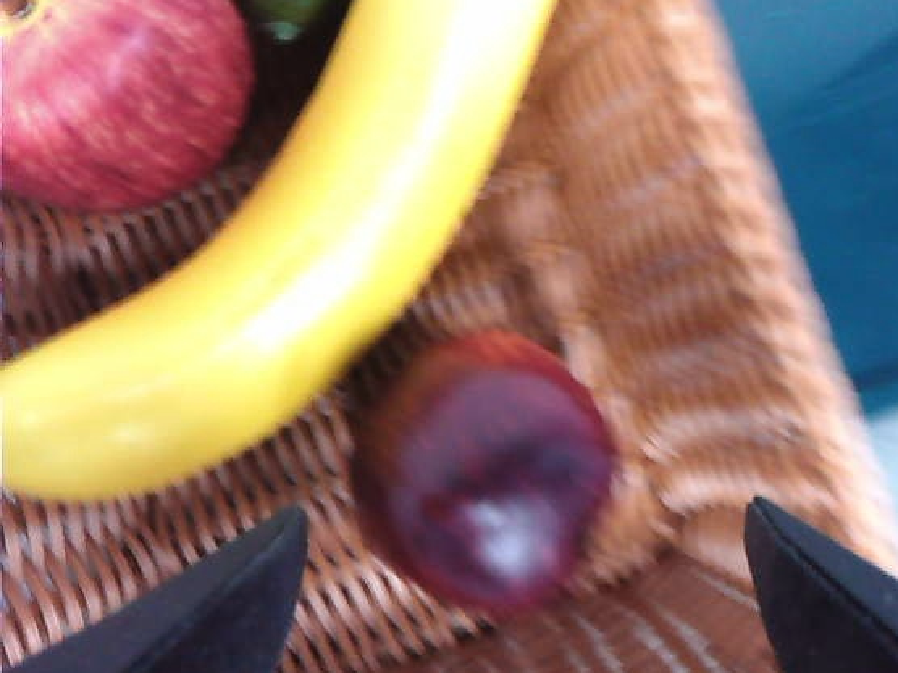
**Could you tell me the side and height adjustment to line the gripper up with the yellow banana at (273, 299) (centimetres)?**
Left: 5.6 centimeters, then up: 2.5 centimeters

**What offset, measured in the gripper's frame, separates the fingertips from the red apple at (113, 79) (centimetres)?**
Left: 8.0 centimeters, then up: 6.9 centimeters, then forward: 4.4 centimeters

**Suppose you drive the end effector forward by 4.5 centimeters. Would you still come up short of the plum at (486, 472)? Write 1 for yes and 0 for no.**
0

**How far from the camera would you say the yellow banana at (273, 299) is (centimetres)?**
15.8 centimeters

**is it lined up with the plum at (486, 472) within 2.4 centimeters or not
Write 1 for yes and 0 for no.**
1

